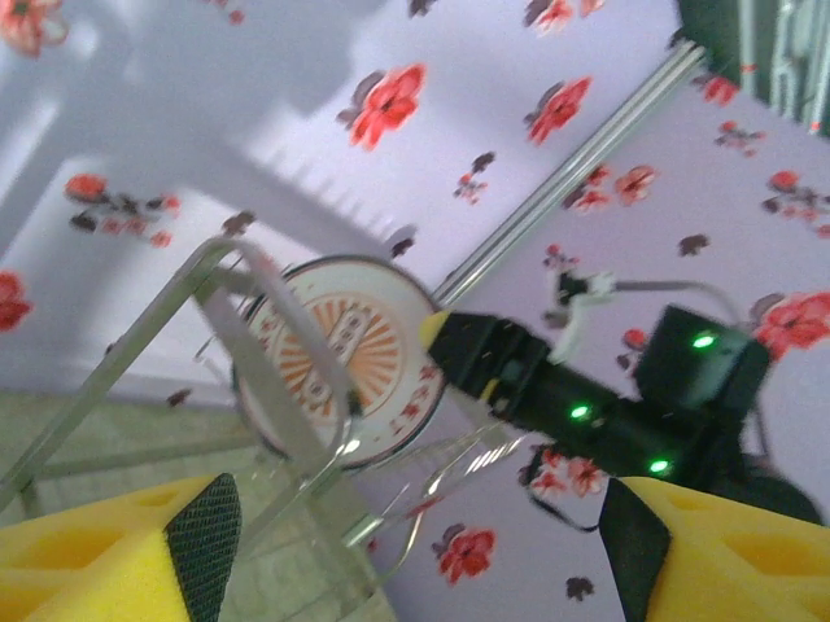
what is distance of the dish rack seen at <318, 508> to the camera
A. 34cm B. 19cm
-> A. 34cm
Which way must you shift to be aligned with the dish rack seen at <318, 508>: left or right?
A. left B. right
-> A. left
